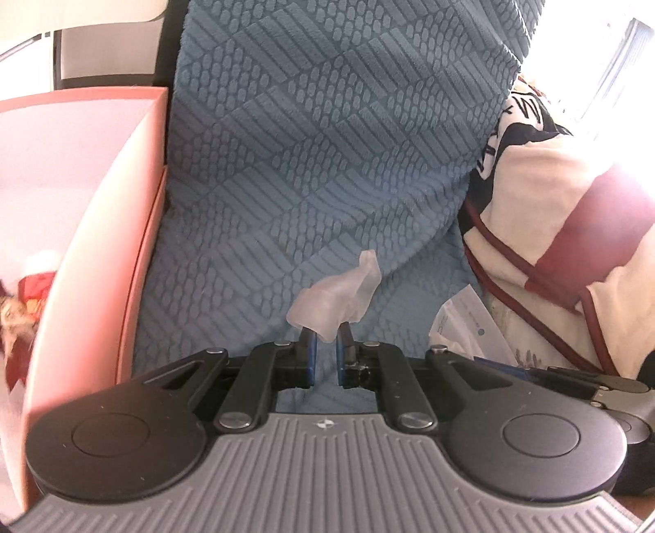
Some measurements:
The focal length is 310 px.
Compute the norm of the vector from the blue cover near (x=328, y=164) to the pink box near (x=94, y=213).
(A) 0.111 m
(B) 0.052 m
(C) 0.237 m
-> C
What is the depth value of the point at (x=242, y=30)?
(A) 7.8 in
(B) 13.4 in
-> A
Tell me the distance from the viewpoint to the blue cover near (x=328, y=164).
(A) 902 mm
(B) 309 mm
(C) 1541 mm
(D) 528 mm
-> B
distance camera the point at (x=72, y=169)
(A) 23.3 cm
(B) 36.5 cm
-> A
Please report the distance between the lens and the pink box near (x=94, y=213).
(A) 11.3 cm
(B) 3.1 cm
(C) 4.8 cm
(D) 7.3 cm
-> A
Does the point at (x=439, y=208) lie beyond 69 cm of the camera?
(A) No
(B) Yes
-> A
